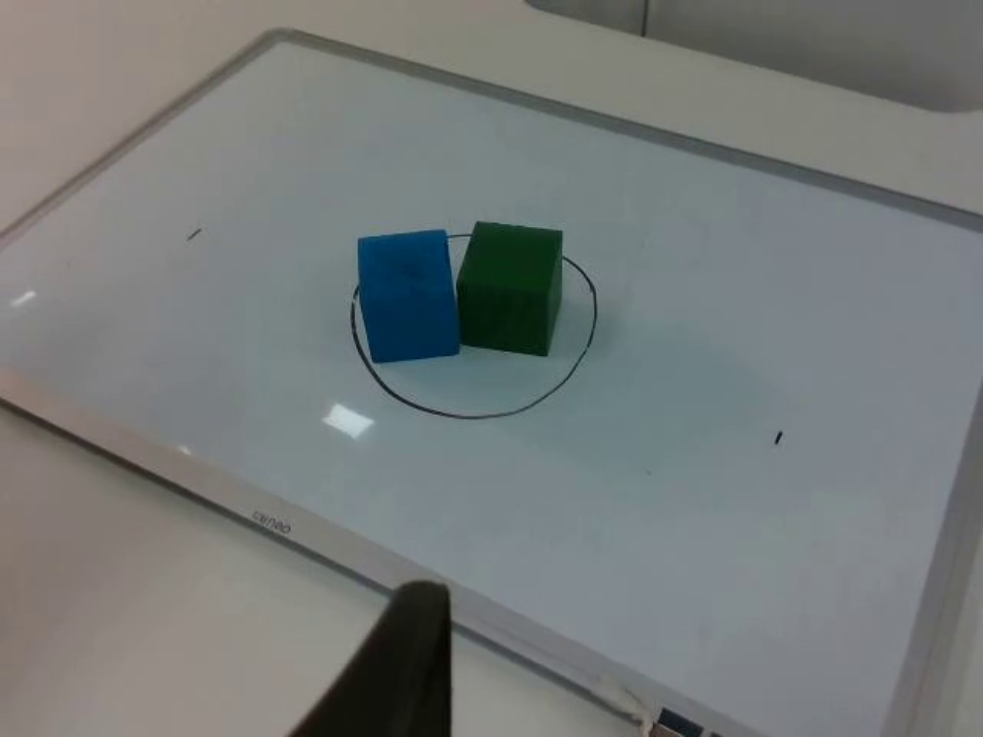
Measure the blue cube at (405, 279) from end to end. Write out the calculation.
Actual size ≈ 6.8 cm
Edges: (400, 233), (414, 358)
Size in pixels = √((414 - 400)² + (358 - 233)²) = 126 px
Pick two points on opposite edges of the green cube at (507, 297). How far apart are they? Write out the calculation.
Actual size ≈ 6.6 cm
Edges: (501, 348), (517, 227)
Size in pixels = √((517 - 501)² + (348 - 227)²) = 122 px
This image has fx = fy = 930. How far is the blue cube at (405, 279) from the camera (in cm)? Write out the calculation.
Distance from the camera = focal length × actual size / size in pixels = 930 × 6.8 / 126 = 50.2 cm
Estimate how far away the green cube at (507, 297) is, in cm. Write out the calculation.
Distance from the camera = focal length × actual size / size in pixels = 930 × 6.6 / 122 = 50.3 cm
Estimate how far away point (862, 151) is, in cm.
63.6
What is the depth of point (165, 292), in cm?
56.2
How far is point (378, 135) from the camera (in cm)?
66.2
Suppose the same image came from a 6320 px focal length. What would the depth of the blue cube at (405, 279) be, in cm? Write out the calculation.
Distance from the camera = focal length × actual size / size in pixels = 6320 × 6.8 / 126 = 341.1 cm
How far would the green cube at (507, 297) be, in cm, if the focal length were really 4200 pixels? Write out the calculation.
Distance from the camera = focal length × actual size / size in pixels = 4200 × 6.6 / 122 = 227.2 cm
